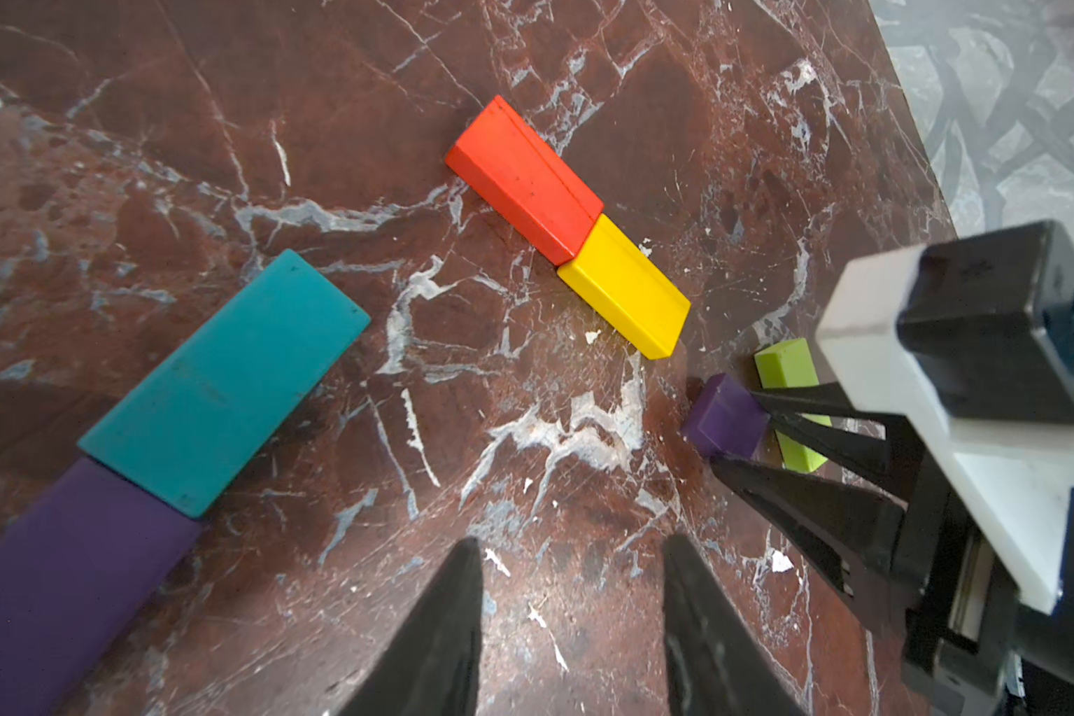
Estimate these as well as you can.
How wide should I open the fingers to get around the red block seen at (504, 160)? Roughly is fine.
~3 cm
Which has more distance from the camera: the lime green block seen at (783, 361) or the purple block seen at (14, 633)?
The lime green block
